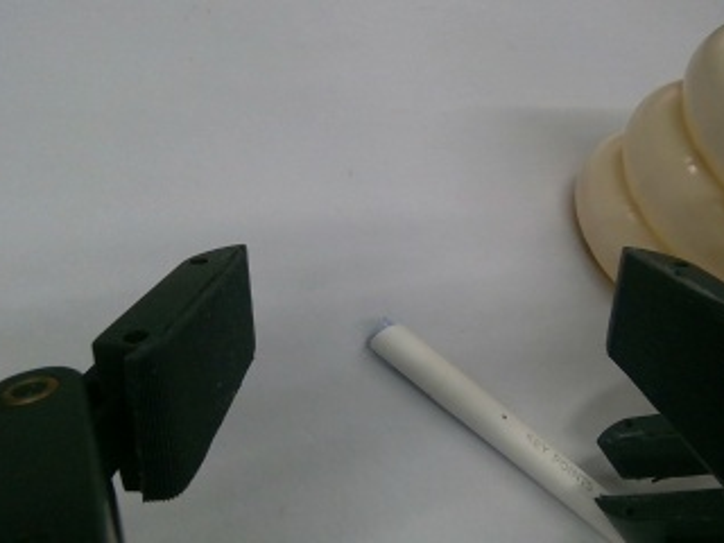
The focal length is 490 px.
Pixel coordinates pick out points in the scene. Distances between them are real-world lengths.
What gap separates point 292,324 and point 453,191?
0.097 metres

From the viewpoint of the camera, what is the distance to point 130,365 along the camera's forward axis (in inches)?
2.73

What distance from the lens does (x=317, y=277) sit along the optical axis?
0.174 metres

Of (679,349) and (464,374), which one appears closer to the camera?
(679,349)

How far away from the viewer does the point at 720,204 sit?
165 millimetres

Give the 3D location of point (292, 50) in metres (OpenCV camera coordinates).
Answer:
(-0.031, -0.100, 0.223)

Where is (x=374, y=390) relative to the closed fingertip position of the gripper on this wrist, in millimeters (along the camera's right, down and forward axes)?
(-15, 32, 49)

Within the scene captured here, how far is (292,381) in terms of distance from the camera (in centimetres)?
15.5

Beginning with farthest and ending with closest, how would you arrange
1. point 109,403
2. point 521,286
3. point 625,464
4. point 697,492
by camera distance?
point 521,286 → point 625,464 → point 697,492 → point 109,403

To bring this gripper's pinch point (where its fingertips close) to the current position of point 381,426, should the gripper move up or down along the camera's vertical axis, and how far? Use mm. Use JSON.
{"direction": "down", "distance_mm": 43}

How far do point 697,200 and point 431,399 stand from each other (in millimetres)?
121

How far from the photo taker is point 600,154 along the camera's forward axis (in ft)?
0.708

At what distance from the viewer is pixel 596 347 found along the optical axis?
197 mm

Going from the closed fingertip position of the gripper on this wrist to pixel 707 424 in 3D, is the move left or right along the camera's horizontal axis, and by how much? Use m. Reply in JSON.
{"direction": "right", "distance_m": 0.039}

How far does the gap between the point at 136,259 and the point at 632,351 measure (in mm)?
141

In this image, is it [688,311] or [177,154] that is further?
[177,154]

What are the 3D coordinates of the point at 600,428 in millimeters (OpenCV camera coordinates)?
(91, 60, 179)

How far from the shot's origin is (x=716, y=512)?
11.7cm

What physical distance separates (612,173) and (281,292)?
14.9 centimetres

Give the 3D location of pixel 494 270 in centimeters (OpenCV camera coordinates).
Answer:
(5.5, 0.0, 20.0)

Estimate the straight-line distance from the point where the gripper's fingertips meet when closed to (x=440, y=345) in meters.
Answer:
0.069

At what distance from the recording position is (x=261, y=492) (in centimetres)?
13.8

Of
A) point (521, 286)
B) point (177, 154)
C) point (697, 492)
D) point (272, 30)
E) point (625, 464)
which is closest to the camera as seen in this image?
point (697, 492)

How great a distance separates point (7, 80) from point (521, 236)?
20.0cm

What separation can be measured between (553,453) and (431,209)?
4.11 inches

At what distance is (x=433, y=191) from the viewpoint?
0.690ft

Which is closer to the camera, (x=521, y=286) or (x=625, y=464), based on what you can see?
(x=625, y=464)
